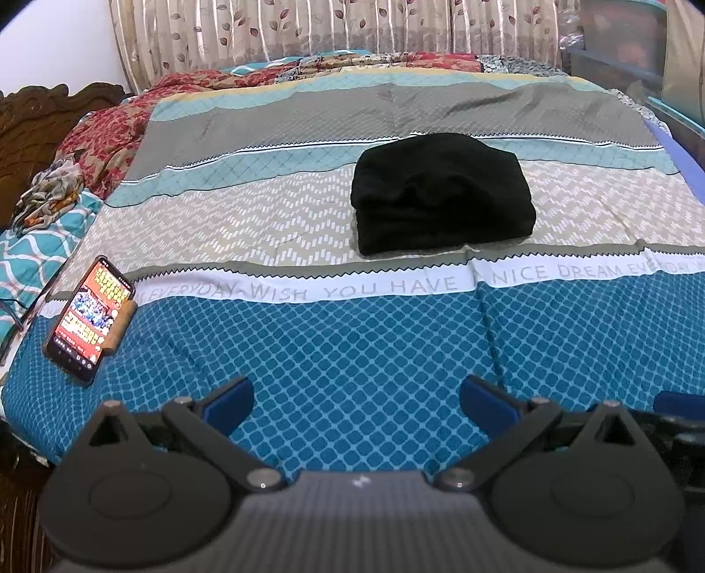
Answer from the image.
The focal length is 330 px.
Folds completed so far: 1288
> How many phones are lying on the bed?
Just one
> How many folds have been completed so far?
So far, 1288 folds have been completed.
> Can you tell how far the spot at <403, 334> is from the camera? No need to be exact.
Around 30 centimetres.
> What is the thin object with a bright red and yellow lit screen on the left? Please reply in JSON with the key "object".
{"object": "phone"}
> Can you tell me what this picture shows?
A gripper is held over a bed with a blue, grey and white patterned cover, on which lie a folded black cloth item and a phone with its screen lit, with leaf-patterned curtains behind.
